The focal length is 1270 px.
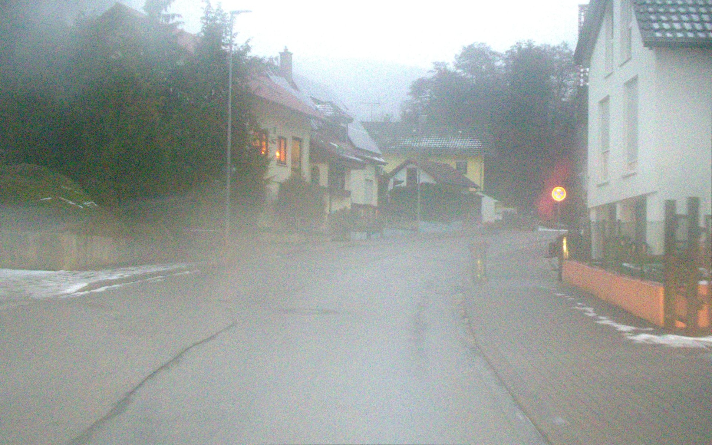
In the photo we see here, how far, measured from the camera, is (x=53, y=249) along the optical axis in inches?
1051

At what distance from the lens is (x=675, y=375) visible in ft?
36.5

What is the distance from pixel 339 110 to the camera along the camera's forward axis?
6889 cm

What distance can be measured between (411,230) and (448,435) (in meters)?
62.1

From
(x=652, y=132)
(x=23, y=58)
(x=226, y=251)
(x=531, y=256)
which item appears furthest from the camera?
(x=531, y=256)

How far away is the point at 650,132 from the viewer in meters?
29.5

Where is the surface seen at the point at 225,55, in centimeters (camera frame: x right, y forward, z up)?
(-466, 4606, 584)

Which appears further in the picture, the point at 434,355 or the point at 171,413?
the point at 434,355

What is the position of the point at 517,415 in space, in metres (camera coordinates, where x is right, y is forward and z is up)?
(1.22, 9.48, -1.47)

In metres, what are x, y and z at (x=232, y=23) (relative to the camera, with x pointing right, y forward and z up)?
(-4.39, 46.14, 7.01)

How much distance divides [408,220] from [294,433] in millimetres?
65783

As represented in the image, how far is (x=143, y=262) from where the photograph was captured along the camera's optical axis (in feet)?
102

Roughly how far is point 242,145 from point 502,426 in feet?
121

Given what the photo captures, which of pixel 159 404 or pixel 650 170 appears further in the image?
pixel 650 170

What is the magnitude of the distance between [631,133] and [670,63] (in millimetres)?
4218

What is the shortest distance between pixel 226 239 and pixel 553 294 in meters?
21.1

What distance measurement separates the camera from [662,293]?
16.0 meters

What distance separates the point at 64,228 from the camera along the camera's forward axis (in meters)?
26.9

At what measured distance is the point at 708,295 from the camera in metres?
15.0

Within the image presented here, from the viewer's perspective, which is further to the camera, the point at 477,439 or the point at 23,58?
the point at 23,58

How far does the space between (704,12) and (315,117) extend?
3544 centimetres

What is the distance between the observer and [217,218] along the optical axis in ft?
144

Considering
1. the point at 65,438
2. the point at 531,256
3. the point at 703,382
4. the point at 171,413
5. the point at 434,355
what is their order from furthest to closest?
1. the point at 531,256
2. the point at 434,355
3. the point at 703,382
4. the point at 171,413
5. the point at 65,438
